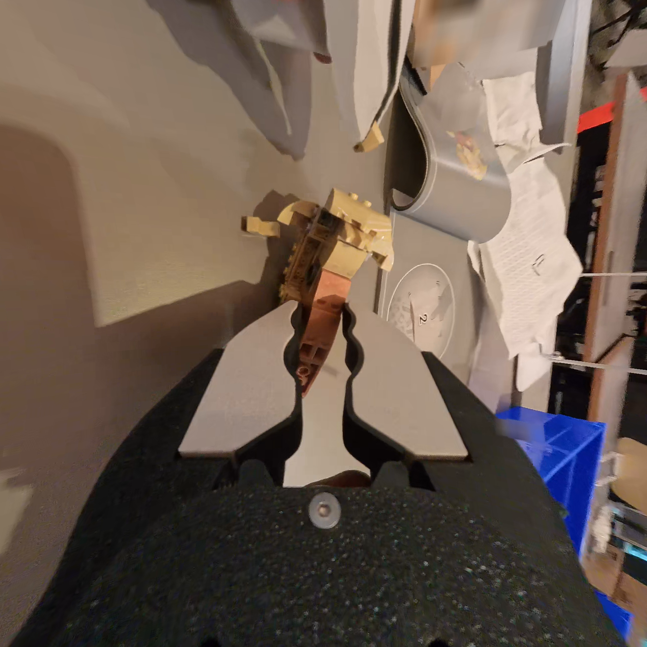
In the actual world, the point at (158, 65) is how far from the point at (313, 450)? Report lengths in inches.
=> The distance is about 9.5 inches.
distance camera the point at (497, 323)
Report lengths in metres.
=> The depth is 0.319 metres.
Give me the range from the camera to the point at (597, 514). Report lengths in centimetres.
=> Roughly 166.0 centimetres from the viewpoint.
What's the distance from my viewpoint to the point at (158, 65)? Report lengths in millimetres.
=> Somewhere near 125 millimetres.
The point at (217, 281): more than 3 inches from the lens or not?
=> yes
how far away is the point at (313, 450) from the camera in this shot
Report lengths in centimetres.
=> Its depth is about 20.7 centimetres.
